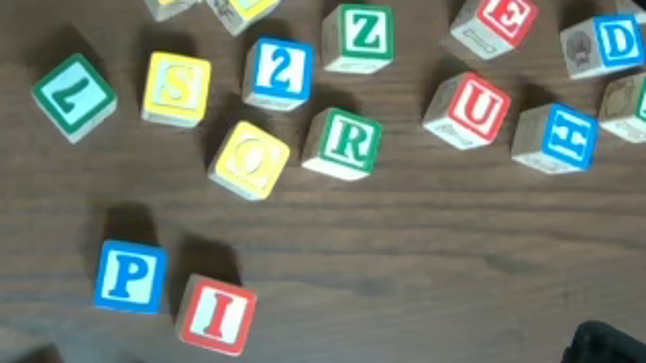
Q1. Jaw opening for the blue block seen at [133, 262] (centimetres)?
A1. 3.1 centimeters

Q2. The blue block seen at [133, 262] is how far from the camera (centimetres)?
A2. 31.1 centimeters

